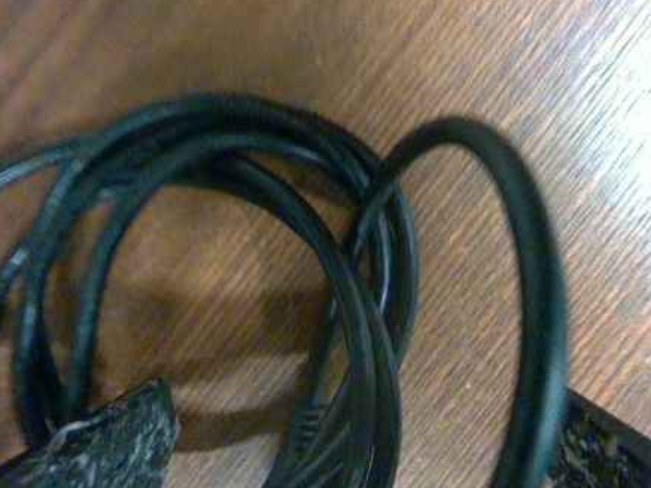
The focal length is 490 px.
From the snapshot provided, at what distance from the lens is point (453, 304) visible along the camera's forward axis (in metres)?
0.132

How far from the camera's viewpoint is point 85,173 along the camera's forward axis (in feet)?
0.445

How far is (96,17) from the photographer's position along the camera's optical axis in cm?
14.0

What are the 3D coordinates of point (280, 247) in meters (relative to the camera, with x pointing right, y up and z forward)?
(-0.012, -0.001, 0.137)

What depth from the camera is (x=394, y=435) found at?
0.369 feet

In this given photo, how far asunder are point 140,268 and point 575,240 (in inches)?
4.78

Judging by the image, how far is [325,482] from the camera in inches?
4.89

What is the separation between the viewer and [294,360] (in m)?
0.138

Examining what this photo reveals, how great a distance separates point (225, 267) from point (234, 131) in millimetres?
37

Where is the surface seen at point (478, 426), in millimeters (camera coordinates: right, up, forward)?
(43, -51, 132)

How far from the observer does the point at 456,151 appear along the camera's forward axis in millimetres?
130

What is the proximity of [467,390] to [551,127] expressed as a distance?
3.00 inches

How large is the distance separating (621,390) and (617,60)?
3.57 inches

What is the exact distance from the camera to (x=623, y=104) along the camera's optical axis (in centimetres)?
12.3

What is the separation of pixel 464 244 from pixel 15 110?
132mm

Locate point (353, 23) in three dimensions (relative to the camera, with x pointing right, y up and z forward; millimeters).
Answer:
(8, 61, 131)

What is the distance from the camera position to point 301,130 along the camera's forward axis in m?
0.127

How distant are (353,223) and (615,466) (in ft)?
0.266
